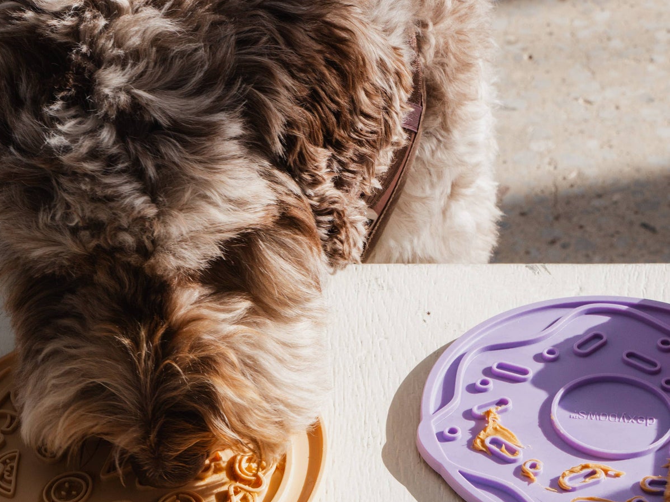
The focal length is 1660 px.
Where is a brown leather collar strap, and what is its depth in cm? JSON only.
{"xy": [397, 164], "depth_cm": 102.8}
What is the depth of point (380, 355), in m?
0.97
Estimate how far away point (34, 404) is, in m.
0.88
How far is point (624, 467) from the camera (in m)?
0.88
